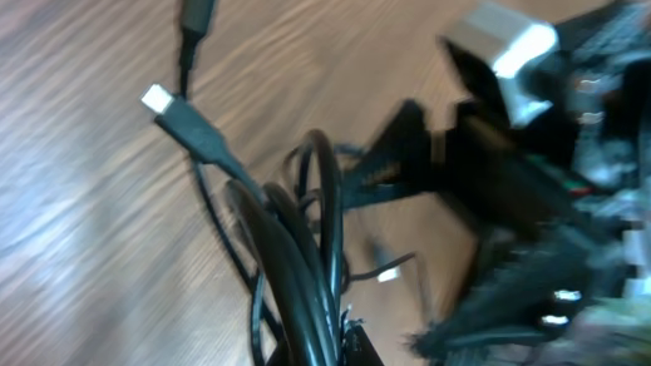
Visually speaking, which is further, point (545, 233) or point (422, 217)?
point (422, 217)

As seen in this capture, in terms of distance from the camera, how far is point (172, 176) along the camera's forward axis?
0.316 meters

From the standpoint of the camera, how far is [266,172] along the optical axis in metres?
0.366

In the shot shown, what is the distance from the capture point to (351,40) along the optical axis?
47.4 centimetres

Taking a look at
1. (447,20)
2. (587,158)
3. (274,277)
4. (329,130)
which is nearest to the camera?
(274,277)

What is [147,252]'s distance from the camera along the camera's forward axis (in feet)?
0.961

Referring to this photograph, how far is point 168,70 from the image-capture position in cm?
33.4

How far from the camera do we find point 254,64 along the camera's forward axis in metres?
0.385

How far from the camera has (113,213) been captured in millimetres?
286

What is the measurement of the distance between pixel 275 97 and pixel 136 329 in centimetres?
22.9

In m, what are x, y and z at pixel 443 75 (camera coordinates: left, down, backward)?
(-0.165, -0.150, -0.571)

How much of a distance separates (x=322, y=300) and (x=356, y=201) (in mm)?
165

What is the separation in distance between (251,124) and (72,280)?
184 mm

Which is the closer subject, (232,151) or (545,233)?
(545,233)

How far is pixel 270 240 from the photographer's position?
0.268 ft

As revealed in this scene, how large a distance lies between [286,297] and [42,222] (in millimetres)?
254

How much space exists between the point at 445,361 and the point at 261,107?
32.3cm

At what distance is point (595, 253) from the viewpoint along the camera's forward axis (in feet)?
0.501

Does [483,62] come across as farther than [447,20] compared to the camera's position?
No

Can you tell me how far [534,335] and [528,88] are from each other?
0.111 m

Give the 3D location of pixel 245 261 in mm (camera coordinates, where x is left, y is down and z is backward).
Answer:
(66, 65, -336)

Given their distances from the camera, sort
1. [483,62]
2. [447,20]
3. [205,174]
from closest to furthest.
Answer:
[483,62] < [205,174] < [447,20]

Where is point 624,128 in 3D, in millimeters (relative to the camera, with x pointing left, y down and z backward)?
(-149, -27, -199)
